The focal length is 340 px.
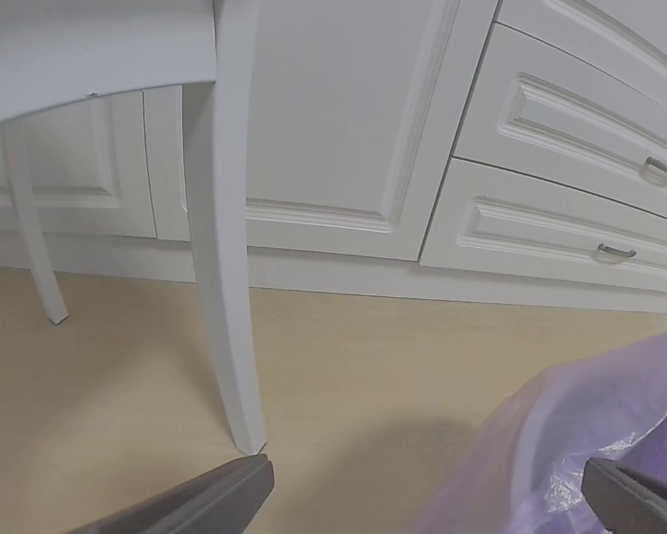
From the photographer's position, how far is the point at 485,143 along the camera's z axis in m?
0.42

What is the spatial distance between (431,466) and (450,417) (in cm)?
7.7

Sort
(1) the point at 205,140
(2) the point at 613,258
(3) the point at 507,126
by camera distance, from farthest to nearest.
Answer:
(2) the point at 613,258, (3) the point at 507,126, (1) the point at 205,140

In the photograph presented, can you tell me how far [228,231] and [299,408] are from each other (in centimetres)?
27.6

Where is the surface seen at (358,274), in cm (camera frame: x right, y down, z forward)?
(3.9, 1.2, 56.3)

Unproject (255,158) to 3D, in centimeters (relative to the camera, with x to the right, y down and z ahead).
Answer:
(-10.5, -14.0, 44.9)

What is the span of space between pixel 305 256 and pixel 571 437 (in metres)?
0.46

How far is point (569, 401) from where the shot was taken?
144 millimetres

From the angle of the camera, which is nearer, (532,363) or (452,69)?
(452,69)

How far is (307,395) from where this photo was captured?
0.42 meters

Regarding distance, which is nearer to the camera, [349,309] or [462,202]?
[462,202]

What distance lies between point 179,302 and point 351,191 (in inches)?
12.33

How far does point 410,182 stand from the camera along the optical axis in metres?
0.47

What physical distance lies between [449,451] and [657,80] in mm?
630

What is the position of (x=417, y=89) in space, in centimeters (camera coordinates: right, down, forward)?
(9.4, -22.2, 39.2)

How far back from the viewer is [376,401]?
1.374ft

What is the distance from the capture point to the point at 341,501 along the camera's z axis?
31.0 centimetres

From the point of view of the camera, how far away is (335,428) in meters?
0.38

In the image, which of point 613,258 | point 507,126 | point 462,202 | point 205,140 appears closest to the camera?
point 205,140

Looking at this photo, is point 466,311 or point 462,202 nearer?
point 462,202

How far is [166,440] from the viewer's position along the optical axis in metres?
0.35

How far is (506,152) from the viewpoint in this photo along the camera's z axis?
431 mm

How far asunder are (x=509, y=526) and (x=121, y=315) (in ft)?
1.82
